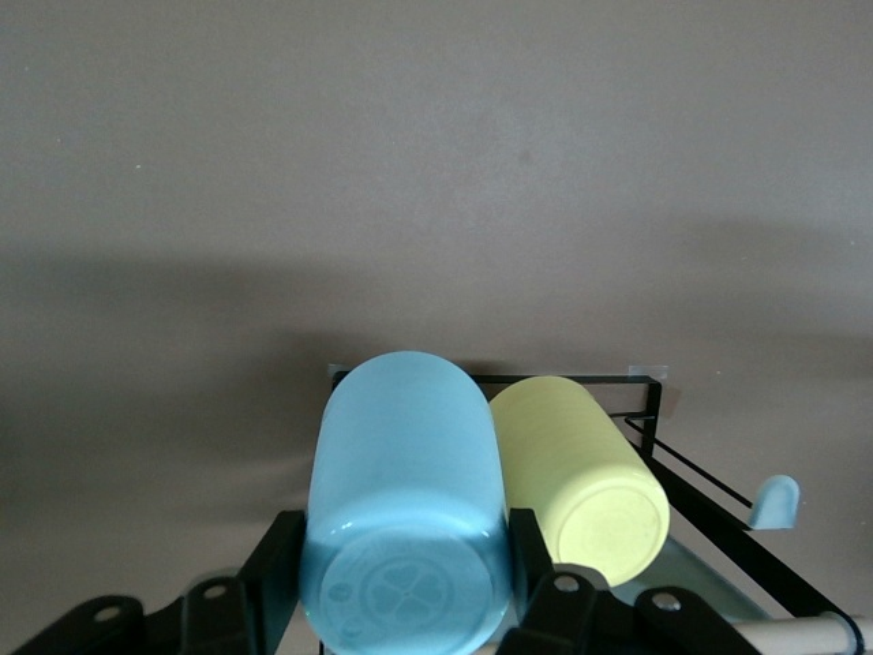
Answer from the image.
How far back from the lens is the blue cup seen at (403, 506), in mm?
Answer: 127mm
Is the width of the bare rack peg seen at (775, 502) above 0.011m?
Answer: yes
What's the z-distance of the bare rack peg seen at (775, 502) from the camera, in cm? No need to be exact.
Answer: 25cm
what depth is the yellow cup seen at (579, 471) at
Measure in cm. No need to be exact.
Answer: 21cm
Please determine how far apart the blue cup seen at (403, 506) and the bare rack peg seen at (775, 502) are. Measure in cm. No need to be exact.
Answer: 22cm
